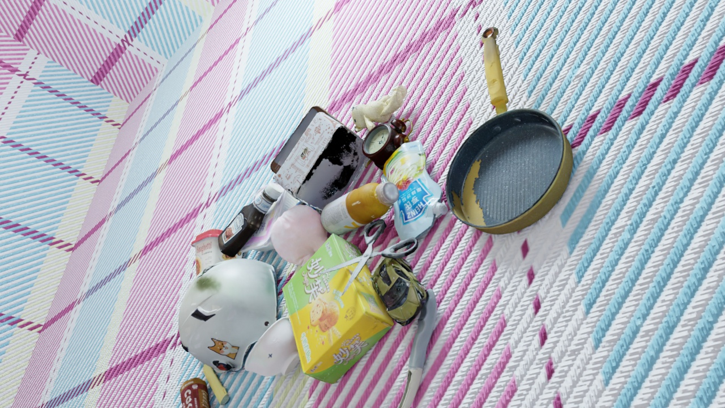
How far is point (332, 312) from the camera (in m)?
0.872
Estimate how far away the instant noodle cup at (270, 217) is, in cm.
122.0
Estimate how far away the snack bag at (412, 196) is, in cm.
91.5
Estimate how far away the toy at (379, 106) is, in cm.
108.4
